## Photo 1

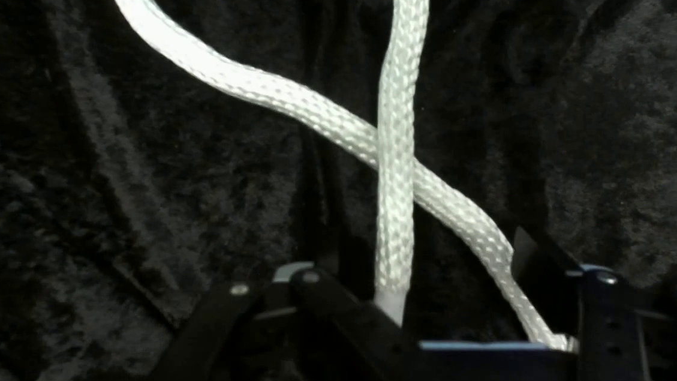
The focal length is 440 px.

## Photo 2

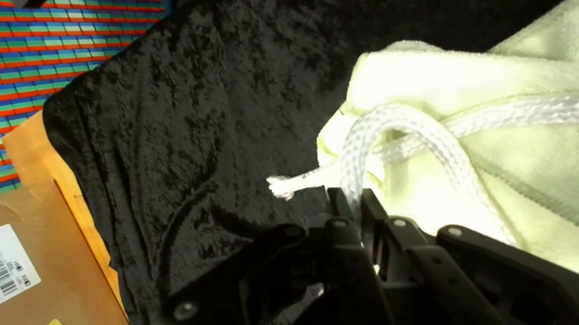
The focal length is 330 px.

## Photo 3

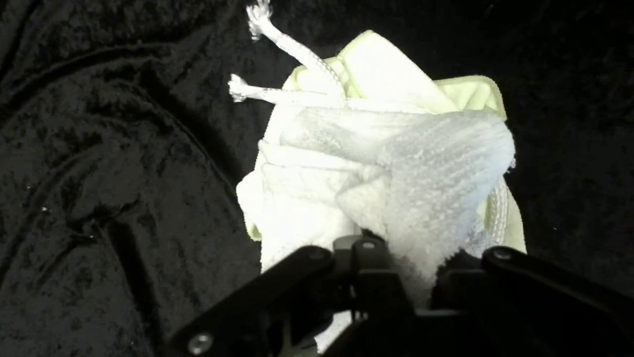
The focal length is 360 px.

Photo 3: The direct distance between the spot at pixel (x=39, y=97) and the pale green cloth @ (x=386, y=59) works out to 37.6 cm.
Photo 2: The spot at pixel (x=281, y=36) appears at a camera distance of 24.5 cm.
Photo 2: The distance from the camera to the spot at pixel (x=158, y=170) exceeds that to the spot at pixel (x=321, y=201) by 11.7 cm.
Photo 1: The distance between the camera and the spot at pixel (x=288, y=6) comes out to 18.3 cm.
